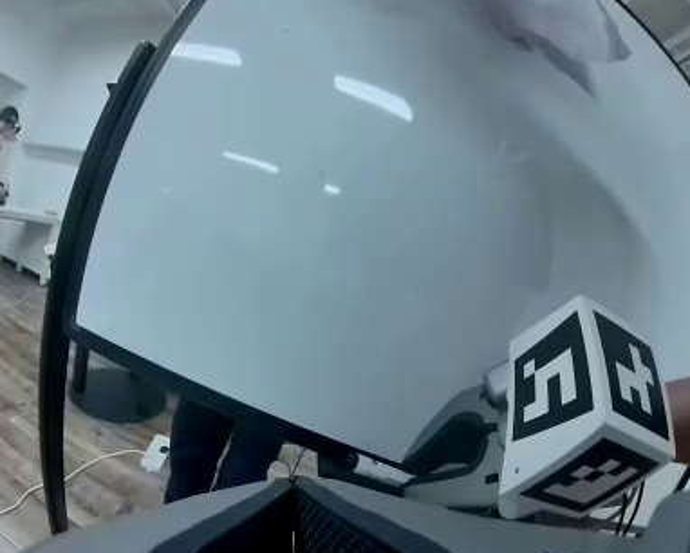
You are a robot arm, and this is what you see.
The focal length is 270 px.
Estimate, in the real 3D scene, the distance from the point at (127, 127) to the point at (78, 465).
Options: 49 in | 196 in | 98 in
49 in

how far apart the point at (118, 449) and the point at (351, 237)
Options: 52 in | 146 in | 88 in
52 in

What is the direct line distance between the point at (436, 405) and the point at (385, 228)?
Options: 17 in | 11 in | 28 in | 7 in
7 in

